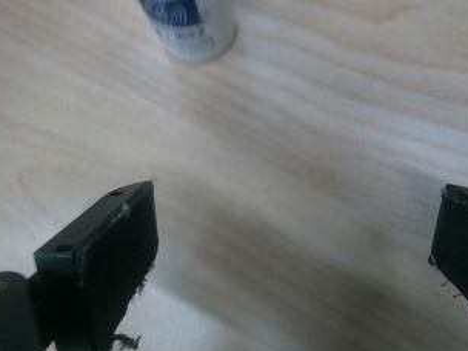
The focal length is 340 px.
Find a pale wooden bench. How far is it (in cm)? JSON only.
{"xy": [334, 116], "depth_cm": 12.7}
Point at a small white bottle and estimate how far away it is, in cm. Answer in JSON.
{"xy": [193, 26], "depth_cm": 11.4}
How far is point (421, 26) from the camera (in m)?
0.132
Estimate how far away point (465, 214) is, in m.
0.081
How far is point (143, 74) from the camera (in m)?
0.133
